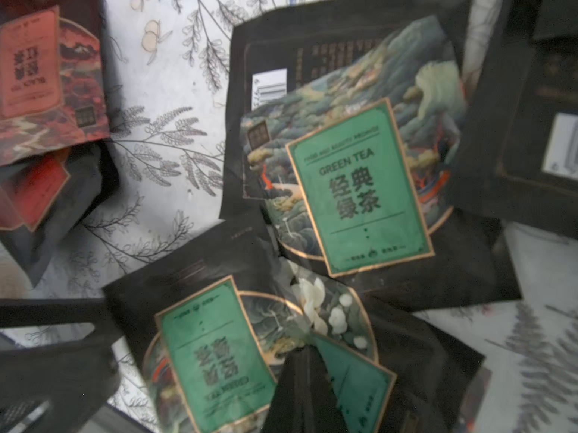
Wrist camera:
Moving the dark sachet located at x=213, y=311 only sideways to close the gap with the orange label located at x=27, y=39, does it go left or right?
left
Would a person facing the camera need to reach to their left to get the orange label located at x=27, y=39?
no
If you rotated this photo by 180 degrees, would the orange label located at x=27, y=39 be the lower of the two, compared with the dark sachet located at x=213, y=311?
yes
